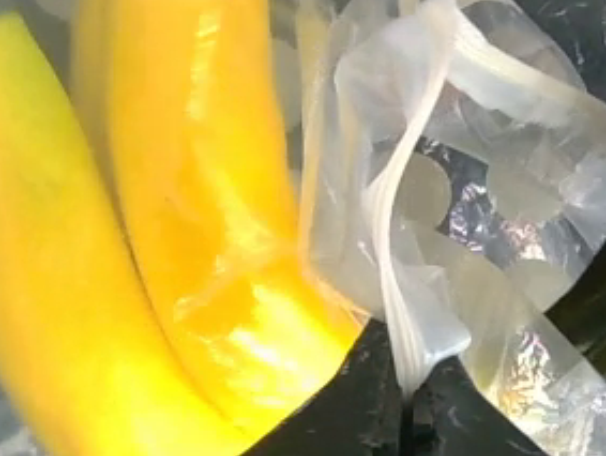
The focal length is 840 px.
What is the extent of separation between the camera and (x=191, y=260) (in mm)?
172

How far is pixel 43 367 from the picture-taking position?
0.178 meters

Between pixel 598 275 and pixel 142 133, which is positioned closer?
pixel 142 133

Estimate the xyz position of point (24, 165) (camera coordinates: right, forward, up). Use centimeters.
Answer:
(-5.5, 17.7, 1.3)

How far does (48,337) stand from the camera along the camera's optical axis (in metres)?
0.176

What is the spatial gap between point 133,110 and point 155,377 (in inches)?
2.14

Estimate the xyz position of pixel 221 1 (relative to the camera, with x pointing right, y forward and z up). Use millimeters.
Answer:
(-16, 177, 47)

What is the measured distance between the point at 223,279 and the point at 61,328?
34 mm

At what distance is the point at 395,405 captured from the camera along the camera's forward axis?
103 millimetres

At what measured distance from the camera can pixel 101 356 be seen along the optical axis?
0.175 meters

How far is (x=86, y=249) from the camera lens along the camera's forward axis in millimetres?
176

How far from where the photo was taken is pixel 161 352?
177mm

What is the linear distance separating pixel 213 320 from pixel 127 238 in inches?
1.00

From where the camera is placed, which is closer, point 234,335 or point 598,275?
point 234,335

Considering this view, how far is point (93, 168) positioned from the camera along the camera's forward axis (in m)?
0.180

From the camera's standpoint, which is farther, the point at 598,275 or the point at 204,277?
the point at 598,275
